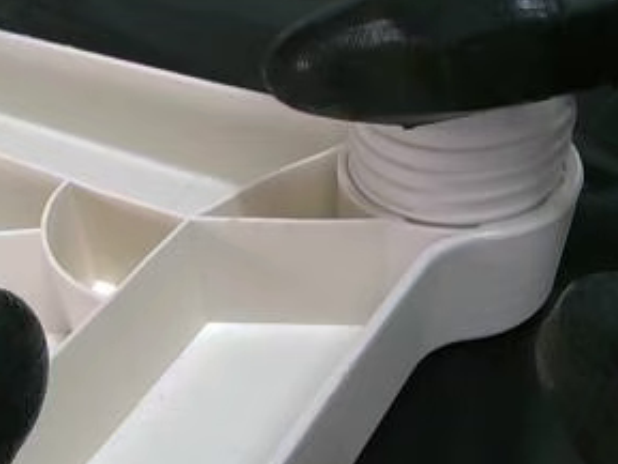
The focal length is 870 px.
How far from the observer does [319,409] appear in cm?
14.5

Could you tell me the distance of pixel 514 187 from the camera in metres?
0.174

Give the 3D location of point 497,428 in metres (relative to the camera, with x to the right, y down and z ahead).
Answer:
(0.038, 0.040, 0.181)

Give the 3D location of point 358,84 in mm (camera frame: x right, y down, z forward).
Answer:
(8, -24, 147)

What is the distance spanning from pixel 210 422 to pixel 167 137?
0.085 metres

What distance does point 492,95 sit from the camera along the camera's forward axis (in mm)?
143

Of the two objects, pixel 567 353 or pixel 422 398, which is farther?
pixel 422 398

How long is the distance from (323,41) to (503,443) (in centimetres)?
8.8

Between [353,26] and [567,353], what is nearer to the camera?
[567,353]

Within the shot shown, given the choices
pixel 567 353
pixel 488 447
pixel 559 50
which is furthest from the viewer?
pixel 488 447

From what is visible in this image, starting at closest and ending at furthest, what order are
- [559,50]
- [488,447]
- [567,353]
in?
[567,353] < [559,50] < [488,447]

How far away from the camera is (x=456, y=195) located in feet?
0.569

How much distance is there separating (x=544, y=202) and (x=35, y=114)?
141 millimetres

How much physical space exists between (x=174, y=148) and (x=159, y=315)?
0.209 ft

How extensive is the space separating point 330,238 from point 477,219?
2.9 cm

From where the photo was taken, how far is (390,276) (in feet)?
0.594

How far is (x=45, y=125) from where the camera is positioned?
0.793 ft

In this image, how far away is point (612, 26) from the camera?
138 millimetres

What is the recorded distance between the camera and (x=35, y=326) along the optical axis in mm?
96

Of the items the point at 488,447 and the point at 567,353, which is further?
the point at 488,447

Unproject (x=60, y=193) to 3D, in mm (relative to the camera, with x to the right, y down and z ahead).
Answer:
(-56, -9, 193)

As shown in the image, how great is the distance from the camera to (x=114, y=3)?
331 mm

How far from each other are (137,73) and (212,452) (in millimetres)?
104
